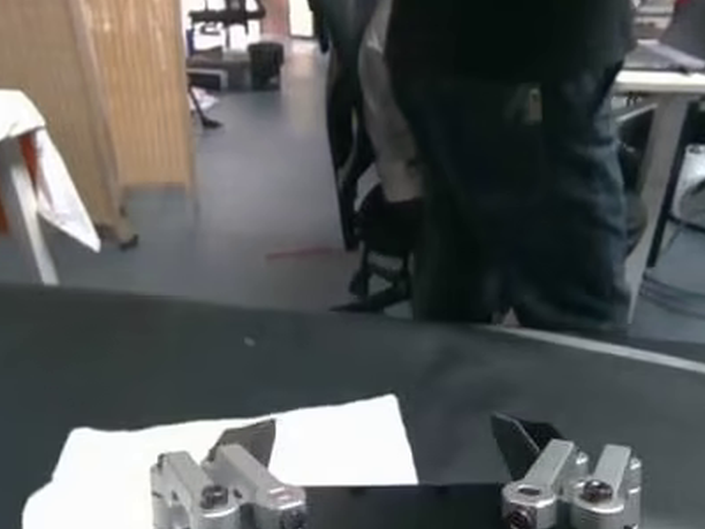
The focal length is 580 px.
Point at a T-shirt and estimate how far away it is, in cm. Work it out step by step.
Pixel: (518, 20)
Edge pixels: (393, 19), (629, 19)
Size in the image = 629 - 393 = 236 px
Real size ~ 31.0 cm
Depth = focal length * real size / size in the image = 580 * 31.0 / 236 = 76.2 cm
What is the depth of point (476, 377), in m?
0.330
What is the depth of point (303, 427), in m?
0.295
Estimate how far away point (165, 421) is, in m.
0.302
